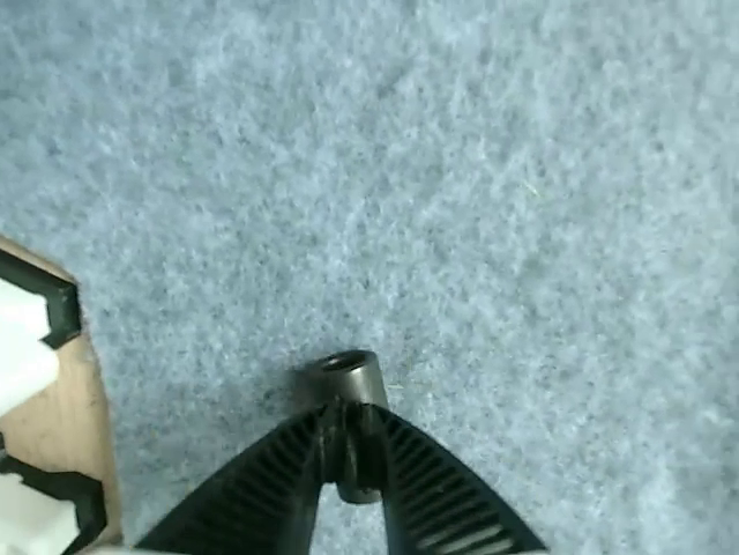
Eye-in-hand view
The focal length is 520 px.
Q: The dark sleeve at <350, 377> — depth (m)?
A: 0.110m.
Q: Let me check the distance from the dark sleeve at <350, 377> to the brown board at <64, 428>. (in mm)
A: Around 78mm, point to point.
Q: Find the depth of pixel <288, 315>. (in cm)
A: Approximately 12.4cm.
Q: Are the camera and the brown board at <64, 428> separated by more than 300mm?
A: No.
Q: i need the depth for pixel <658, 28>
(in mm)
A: Its depth is about 108mm.
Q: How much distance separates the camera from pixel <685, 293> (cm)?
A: Approximately 12.6cm.
